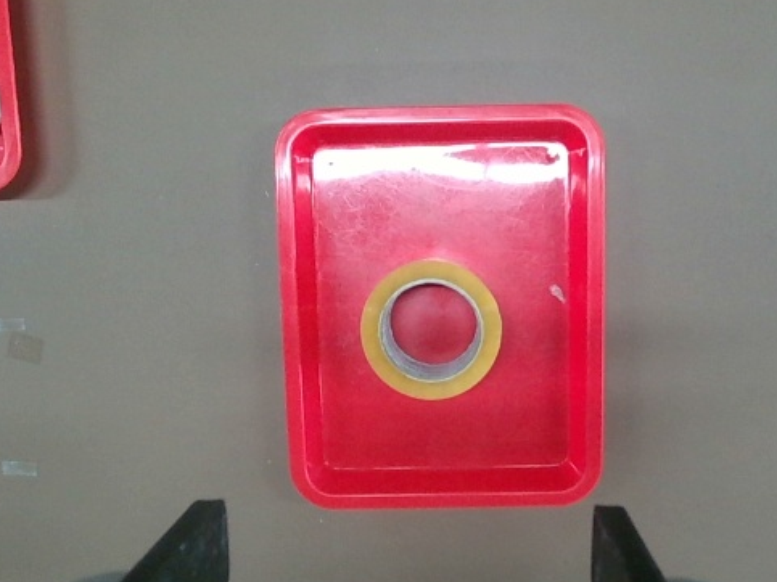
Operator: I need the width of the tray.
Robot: 26.4 centimeters
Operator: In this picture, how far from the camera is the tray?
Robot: 52.1 centimeters
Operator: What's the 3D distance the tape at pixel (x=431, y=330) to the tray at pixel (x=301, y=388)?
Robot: 12.0 centimeters
